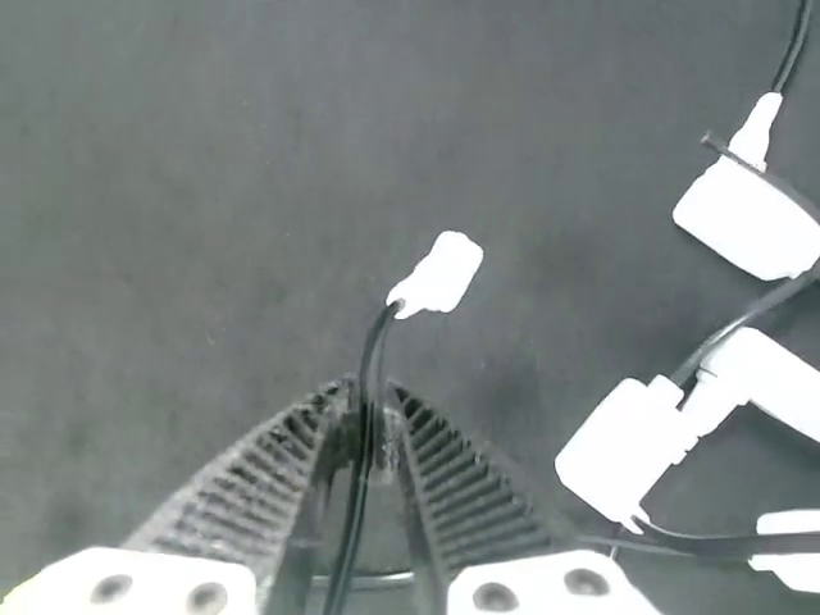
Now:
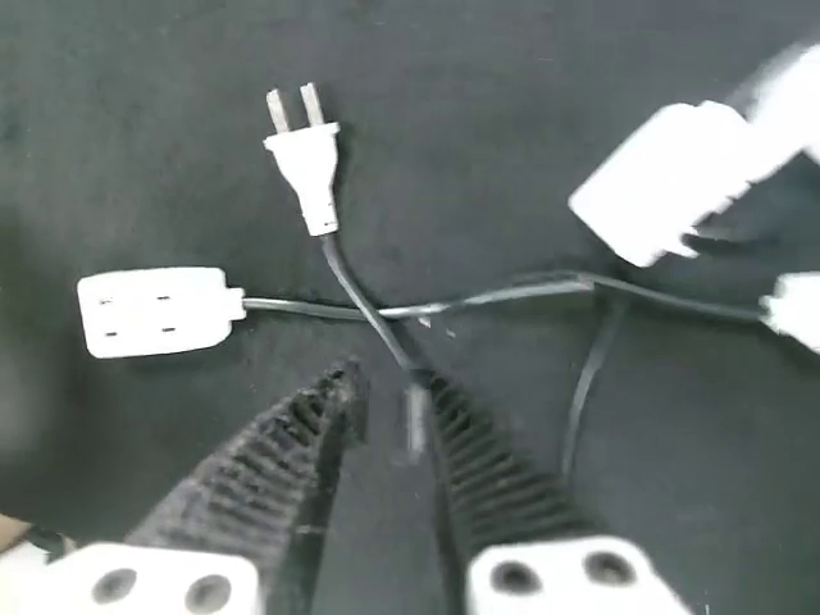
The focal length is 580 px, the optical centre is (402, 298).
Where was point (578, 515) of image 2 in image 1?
on the gripper
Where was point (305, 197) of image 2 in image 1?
hidden
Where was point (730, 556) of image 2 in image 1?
out of view
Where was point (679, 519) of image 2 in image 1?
out of view
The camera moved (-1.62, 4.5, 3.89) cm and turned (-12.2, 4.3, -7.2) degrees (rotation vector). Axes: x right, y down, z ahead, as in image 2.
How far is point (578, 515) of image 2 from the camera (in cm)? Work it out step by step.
Match in image 1: it moves with the camera, so can't triangulate
Depth by eye ≈ 8.8 cm
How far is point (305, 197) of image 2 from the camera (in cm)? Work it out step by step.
Match in image 1: hidden, so can't triangulate
Depth by eye ≈ 21.9 cm
